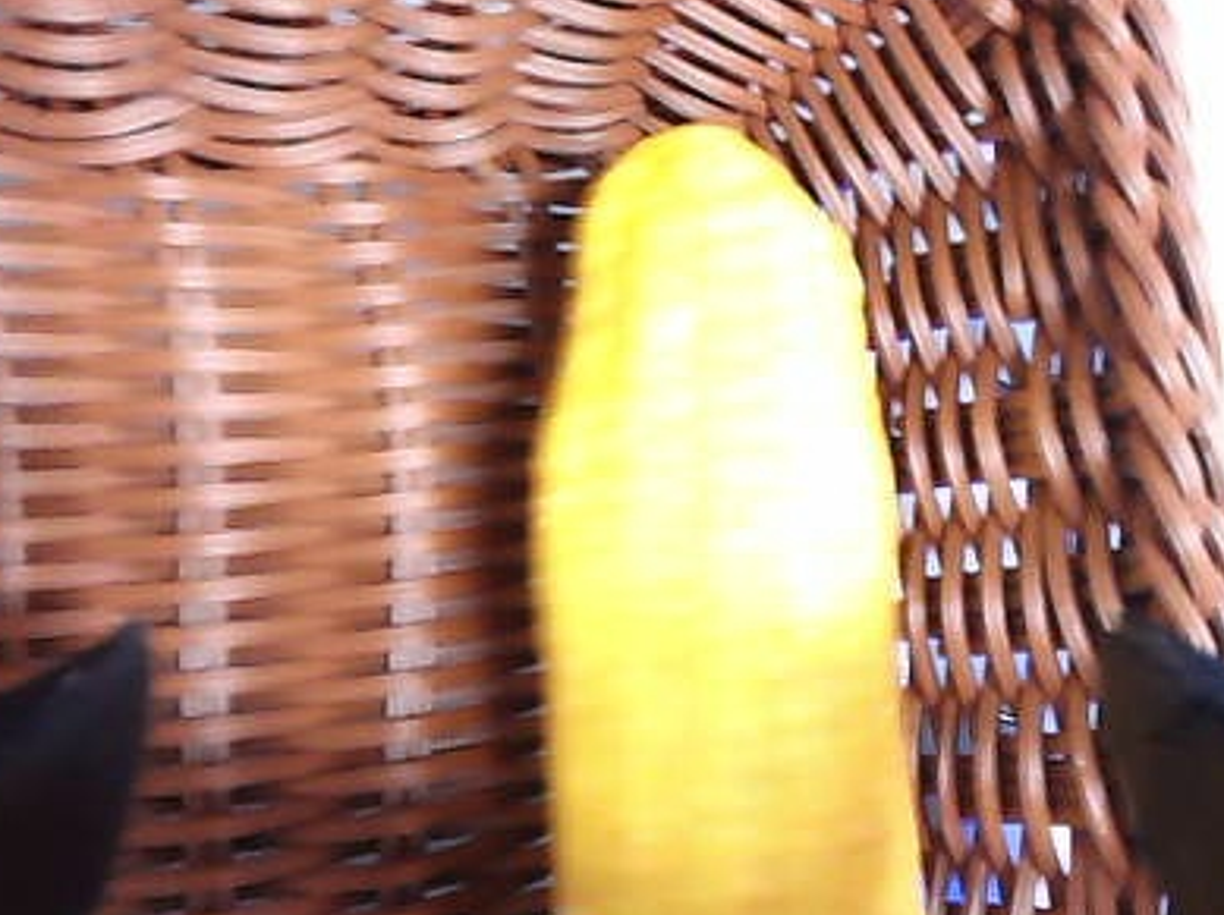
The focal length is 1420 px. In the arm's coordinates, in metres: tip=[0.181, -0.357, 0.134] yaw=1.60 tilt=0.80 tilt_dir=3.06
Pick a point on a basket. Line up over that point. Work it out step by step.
Basket: at (77, 253)
Where the gripper would land: (588, 768)
Error right in the picture ≈ -0.073 m
Error up in the picture ≈ 0.071 m
Picture right, in the arm's axes = (cos(yaw), sin(yaw)) = (cos(1.60), sin(1.60)) = (-0.029, 1.000)
Picture up, in the arm's axes = (-sin(yaw), cos(yaw)) = (-1.000, -0.029)
Move = error right × picture right + error up × picture up = -0.073 × (-0.029, 1.000) + 0.071 × (-1.000, -0.029) = (-0.069, -0.075) m
Goal = tip + move = (0.181, -0.357) + (-0.069, -0.075) = (0.112, -0.432) m
Length of the move = √((-0.069)² + (-0.075)²) = 0.102 m
Lined up before moving (within 0.02 m)? 0.102 ≥ 0.02, so no
